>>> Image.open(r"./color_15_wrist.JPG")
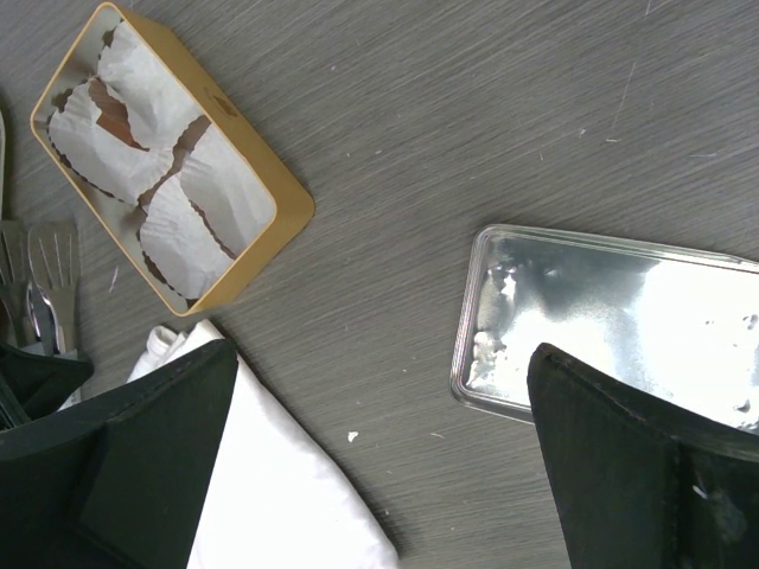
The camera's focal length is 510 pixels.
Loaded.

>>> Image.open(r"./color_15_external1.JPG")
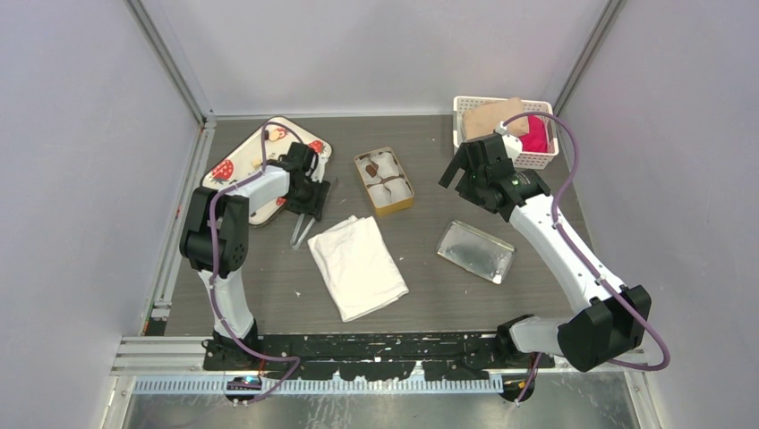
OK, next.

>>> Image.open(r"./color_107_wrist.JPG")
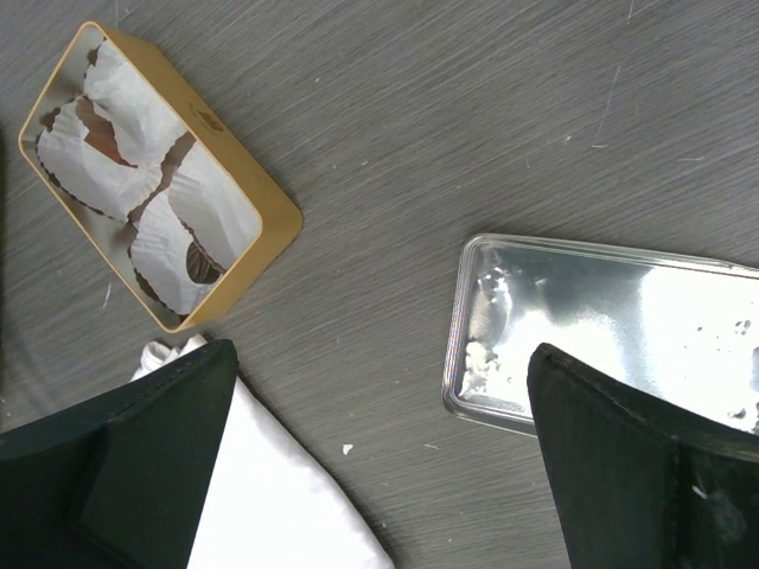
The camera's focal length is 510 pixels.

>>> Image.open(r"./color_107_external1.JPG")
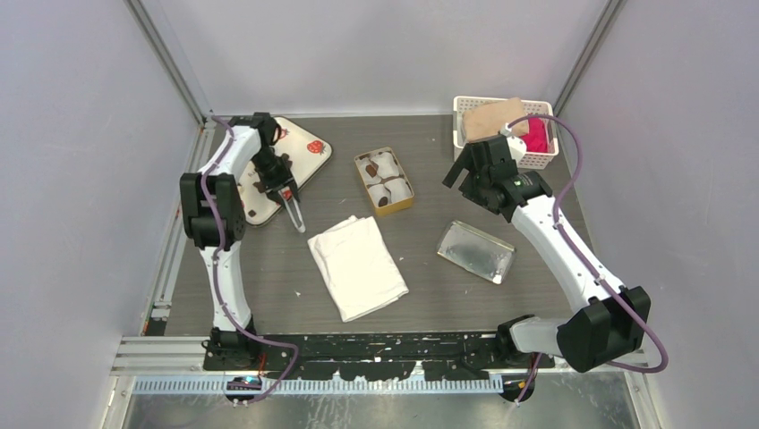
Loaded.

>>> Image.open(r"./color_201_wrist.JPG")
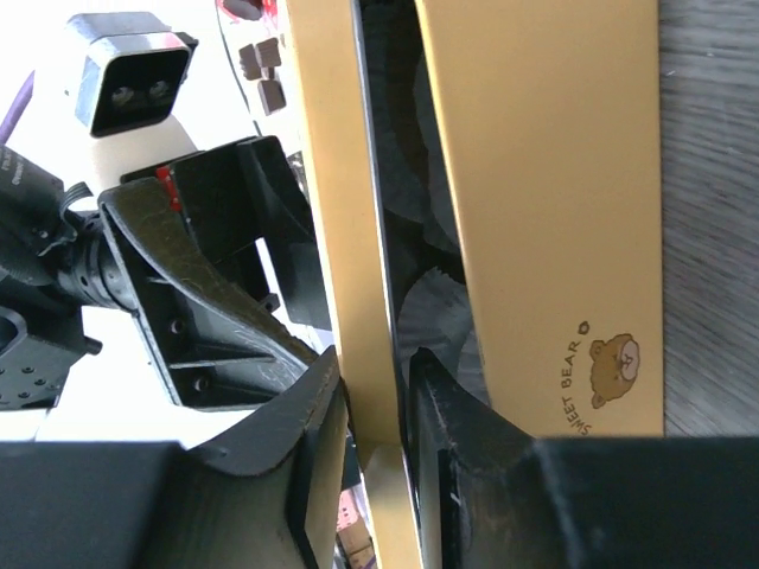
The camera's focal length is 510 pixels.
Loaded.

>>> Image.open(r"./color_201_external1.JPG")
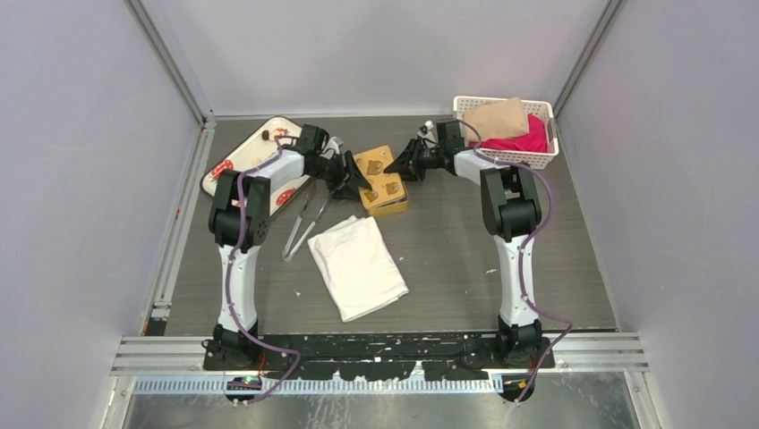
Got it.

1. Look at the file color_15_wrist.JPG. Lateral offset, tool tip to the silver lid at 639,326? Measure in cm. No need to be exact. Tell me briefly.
It's 15 centimeters to the right.
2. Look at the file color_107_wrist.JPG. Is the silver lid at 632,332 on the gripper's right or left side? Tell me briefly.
Should be right.
